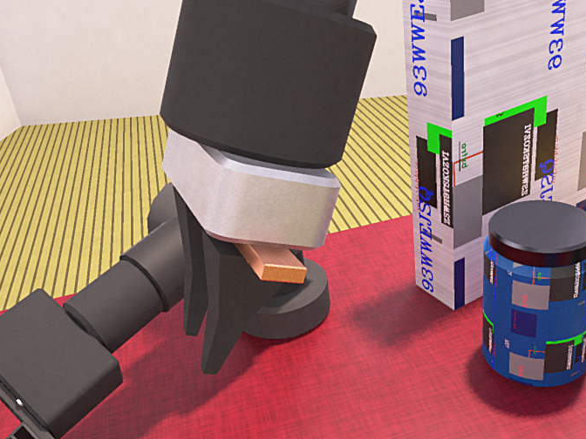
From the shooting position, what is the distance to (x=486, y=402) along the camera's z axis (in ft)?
1.516

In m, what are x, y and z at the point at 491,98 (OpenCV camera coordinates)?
(0.152, -0.093, 0.487)

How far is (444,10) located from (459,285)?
23.4cm

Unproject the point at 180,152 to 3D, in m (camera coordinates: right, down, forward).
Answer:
(-0.045, -0.027, 0.256)

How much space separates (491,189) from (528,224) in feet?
0.294

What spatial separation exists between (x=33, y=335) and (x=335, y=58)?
29.4cm

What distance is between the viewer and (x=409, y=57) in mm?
492

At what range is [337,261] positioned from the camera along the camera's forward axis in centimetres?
65.4

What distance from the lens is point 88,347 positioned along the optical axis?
40.7 cm

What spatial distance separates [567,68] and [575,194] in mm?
127

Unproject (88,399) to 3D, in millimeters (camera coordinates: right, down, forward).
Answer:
(-129, 114, 399)

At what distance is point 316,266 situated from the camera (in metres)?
0.586

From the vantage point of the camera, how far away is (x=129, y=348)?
1.879 feet

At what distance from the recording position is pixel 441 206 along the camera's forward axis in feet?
1.714

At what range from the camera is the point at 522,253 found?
418mm

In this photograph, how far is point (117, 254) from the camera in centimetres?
240.5

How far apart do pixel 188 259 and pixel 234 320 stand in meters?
0.049

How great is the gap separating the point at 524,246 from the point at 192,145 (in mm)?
263
